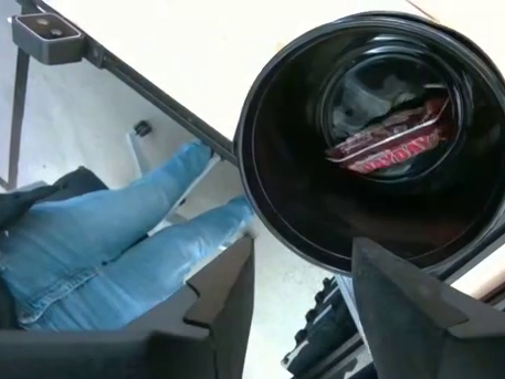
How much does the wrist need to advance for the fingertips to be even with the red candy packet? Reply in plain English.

169 millimeters more.

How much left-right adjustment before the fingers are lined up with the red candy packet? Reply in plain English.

Just about 85 millimeters to the right.

